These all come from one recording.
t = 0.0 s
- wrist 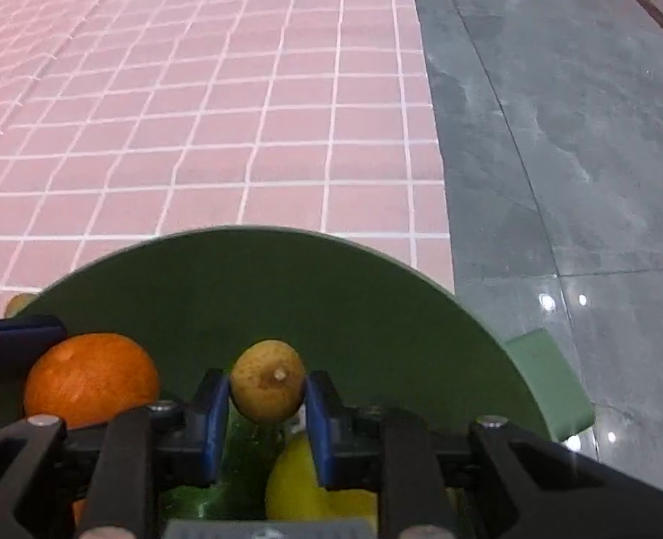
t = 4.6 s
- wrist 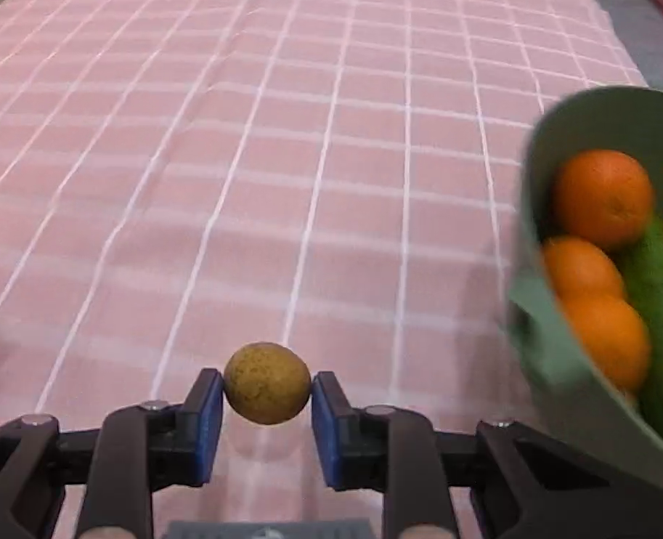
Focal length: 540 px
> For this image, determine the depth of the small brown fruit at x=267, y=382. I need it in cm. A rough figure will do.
Close to 14cm.
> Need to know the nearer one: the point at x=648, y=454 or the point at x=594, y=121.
The point at x=648, y=454, it seems.
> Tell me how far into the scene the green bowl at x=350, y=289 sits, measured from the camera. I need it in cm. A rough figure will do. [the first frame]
I'd estimate 18cm.
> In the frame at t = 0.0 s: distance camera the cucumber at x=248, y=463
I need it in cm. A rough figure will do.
Approximately 18cm.
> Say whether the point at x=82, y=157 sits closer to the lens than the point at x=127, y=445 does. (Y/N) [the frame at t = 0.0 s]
N
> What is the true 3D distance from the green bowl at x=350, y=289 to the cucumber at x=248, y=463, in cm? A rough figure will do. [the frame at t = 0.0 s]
Just about 7cm.
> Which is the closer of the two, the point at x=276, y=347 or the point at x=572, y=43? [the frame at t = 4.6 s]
That's the point at x=276, y=347.
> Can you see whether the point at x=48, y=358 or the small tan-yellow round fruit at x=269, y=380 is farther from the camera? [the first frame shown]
The point at x=48, y=358, it's more distant.
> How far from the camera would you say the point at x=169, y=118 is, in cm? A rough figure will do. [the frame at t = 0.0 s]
Maybe 36cm.
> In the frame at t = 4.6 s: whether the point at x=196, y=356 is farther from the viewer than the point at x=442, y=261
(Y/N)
N
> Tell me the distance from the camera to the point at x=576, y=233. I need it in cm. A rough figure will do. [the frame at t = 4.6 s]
22cm, roughly.
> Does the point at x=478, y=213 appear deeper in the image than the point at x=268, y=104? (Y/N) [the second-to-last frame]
Y
